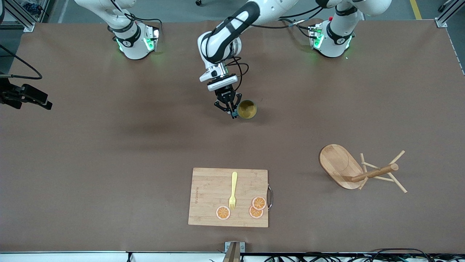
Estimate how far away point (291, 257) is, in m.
0.956
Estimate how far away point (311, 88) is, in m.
1.210
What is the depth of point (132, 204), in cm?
102.6
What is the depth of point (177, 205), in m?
1.025
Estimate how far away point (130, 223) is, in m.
0.998
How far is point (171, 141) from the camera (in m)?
1.128
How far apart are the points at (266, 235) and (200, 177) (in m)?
0.363
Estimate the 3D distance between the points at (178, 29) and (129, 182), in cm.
87.3
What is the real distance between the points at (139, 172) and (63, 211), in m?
0.344
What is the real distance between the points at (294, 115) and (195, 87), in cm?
51.6
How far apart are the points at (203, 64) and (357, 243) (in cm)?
108.0
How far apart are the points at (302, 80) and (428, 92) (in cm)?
61.8
